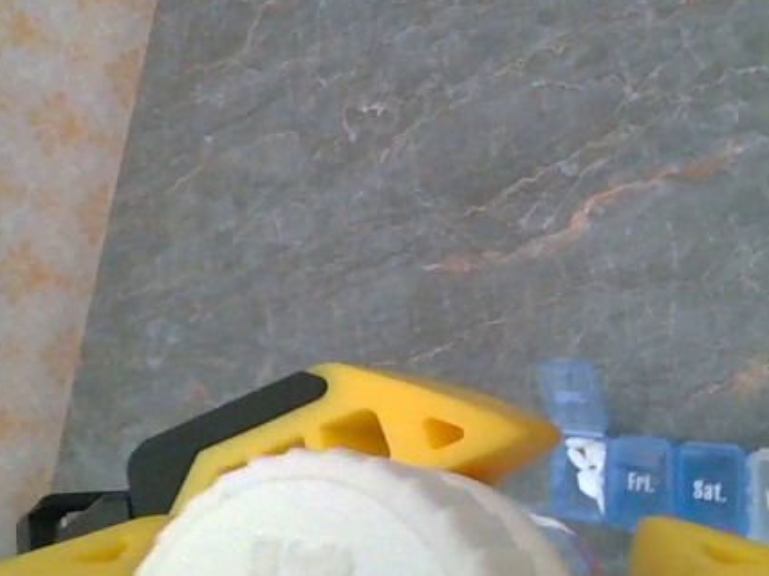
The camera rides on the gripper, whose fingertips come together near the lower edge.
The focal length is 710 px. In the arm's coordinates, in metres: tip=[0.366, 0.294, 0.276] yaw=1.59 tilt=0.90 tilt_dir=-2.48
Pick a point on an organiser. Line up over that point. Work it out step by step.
Organiser: pixel (708, 488)
Going straight down, the gripper lands at: (416, 552)
Offset right in the image ≈ -0.025 m (measured parallel to the ground, though from here the point appears right of the landing spot)
Offset up in the image ≈ -0.003 m
Image right, in the arm's axes = (cos(yaw), sin(yaw)) = (cos(1.59), sin(1.59)) = (-0.019, 1.000)
Image up, in the arm's axes = (-sin(yaw), cos(yaw)) = (-1.000, -0.019)
Move = offset right × image right + offset up × image up = -0.025 × (-0.019, 1.000) + (-0.003) × (-1.000, -0.019) = (0.003, -0.025) m
New position = tip + move = (0.366, 0.294) + (0.003, -0.025) = (0.369, 0.269) m
Distance to move = √(0.003² + (-0.025)²) = 0.025 m
Lined up to begin with (within 0.02 m)? 0.025 ≥ 0.02, so no
